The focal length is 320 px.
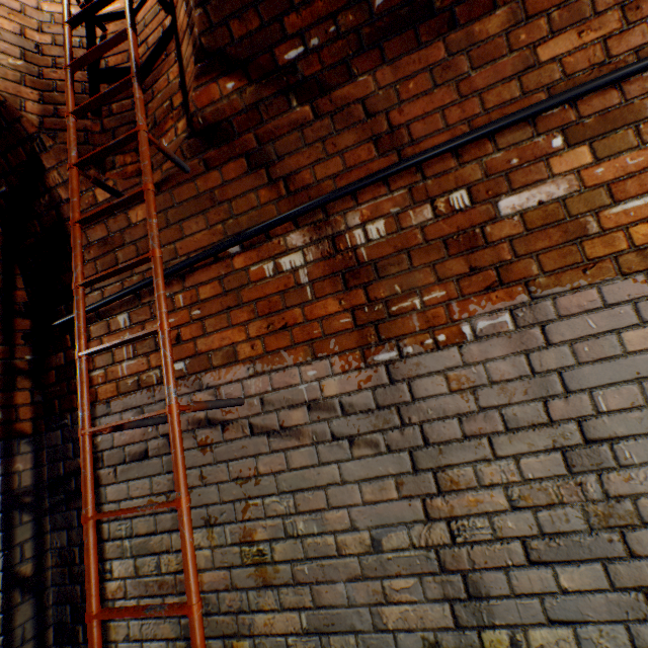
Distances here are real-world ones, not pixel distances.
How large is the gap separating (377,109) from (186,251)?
120 centimetres

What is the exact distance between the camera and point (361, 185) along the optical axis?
148 centimetres

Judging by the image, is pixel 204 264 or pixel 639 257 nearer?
pixel 639 257

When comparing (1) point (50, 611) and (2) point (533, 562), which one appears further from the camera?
(1) point (50, 611)

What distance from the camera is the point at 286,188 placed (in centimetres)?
163

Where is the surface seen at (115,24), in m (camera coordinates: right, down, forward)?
(-1.35, -1.94, 2.11)

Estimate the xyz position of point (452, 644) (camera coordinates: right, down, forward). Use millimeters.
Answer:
(478, 1196, 1209)

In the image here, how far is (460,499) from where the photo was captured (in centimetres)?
127

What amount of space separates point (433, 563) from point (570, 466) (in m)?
0.63

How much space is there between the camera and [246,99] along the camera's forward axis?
1.61 metres

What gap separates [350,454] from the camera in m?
1.42

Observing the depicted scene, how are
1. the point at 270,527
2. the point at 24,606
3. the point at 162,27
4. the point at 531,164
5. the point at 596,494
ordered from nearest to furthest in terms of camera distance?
the point at 596,494 → the point at 531,164 → the point at 270,527 → the point at 24,606 → the point at 162,27

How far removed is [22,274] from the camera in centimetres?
210

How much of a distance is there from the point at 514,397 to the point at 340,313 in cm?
79

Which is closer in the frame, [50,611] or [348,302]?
[348,302]

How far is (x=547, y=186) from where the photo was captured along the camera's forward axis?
1.32 meters

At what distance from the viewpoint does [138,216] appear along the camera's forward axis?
185cm

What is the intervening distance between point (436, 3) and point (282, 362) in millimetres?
1707

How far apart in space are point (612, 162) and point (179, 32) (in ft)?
7.25

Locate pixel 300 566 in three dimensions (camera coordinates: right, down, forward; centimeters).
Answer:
(-10, 106, 142)

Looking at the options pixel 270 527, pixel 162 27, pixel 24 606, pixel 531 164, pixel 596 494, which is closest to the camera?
pixel 596 494

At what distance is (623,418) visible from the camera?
1.16 meters

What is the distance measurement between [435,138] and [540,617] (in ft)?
6.26
